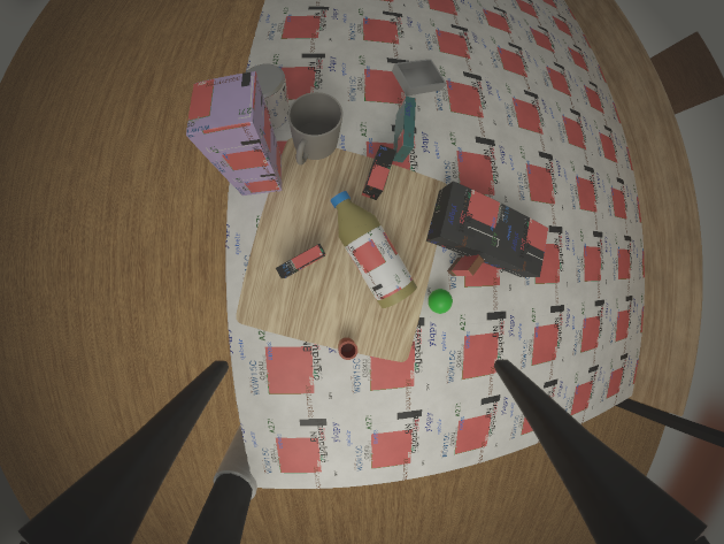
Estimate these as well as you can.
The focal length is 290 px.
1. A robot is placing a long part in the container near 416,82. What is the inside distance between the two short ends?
3 inches.
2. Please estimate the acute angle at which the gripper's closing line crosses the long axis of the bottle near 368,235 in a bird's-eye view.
59°.
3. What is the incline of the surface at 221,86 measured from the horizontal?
0°.
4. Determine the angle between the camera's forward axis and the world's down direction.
8°.
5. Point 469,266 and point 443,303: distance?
3 inches.
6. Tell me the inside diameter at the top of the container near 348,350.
1 inch.
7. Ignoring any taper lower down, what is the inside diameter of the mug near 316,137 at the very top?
3 inches.
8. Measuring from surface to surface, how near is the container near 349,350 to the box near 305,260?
5 inches.
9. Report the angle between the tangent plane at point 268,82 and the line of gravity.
90°.
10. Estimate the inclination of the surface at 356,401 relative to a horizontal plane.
0°.
